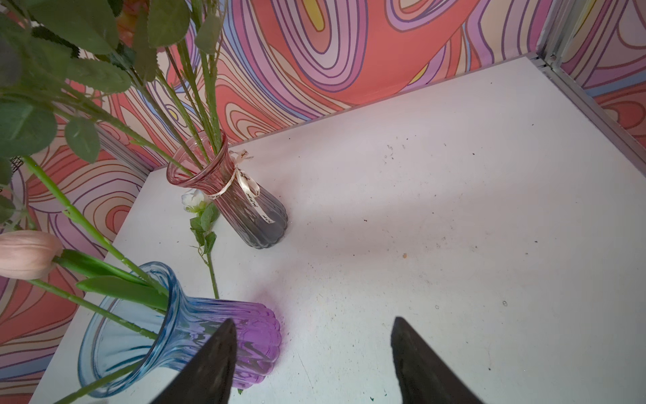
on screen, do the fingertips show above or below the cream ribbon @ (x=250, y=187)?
below

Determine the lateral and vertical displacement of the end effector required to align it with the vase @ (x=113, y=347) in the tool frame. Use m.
left: 0.182 meters, down: 0.122 meters

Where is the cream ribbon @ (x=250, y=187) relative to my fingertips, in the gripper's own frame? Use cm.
left: 9.0 centimeters, down: 5.4 centimeters, forward: 26.5 centimeters

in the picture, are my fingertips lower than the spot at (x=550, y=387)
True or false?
false

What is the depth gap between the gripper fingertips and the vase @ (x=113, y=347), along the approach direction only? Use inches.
2.8 inches

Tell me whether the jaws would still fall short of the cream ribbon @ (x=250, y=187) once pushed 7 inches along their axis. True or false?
true

